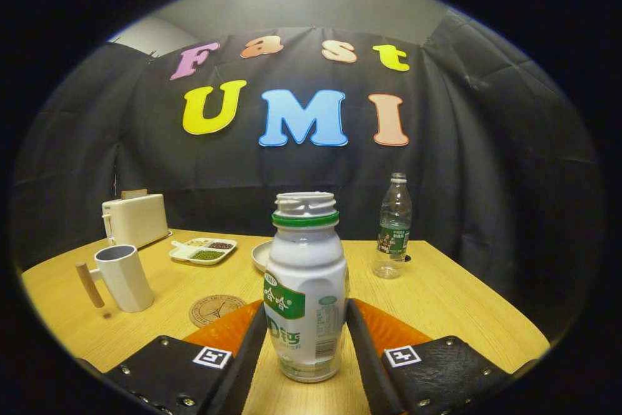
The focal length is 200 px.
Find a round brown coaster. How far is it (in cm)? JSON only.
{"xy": [216, 309], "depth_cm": 23.9}
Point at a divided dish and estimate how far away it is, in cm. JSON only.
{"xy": [203, 250], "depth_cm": 45.4}
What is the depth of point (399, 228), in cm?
34.1
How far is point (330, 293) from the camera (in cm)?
10.6
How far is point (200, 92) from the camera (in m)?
0.688
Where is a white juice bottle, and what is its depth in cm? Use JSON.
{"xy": [305, 289], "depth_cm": 10.2}
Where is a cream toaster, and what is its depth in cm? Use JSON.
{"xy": [135, 219], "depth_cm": 47.6}
